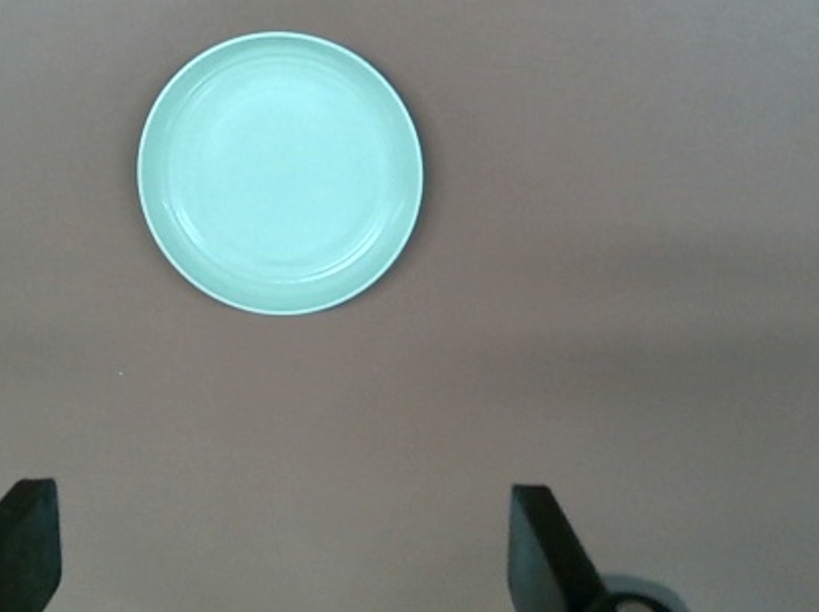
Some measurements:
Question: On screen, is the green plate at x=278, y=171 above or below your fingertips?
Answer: above

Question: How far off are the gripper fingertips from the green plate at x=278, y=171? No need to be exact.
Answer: 402 mm

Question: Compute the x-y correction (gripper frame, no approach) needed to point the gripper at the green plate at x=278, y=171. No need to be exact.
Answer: 31 mm to the left, 51 mm up

